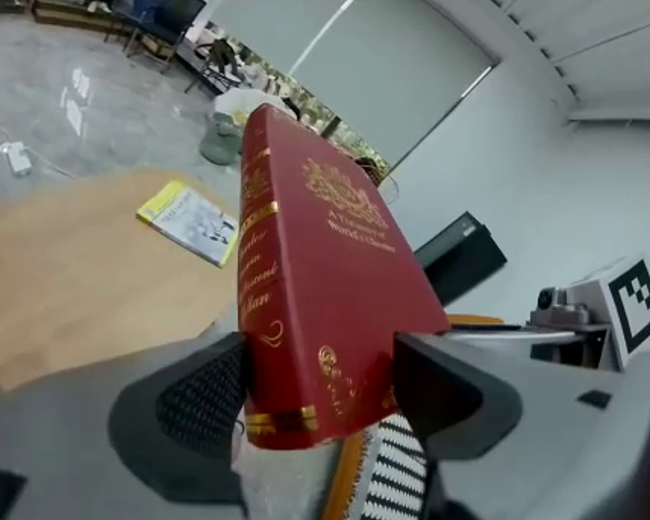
* **depth offset the spot at (x=482, y=43) relative to the spot at (x=255, y=310):** 1.38m
* **est. distance the spot at (x=449, y=191) to the spot at (x=490, y=141):** 0.68m
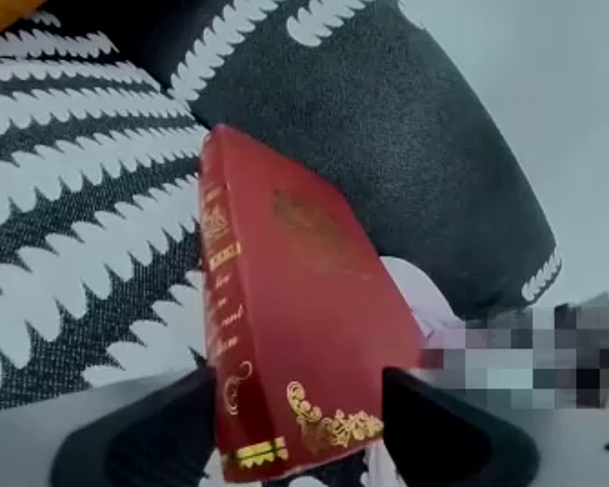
* **est. distance the spot at (x=429, y=2) to the spot at (x=429, y=117):** 0.17m
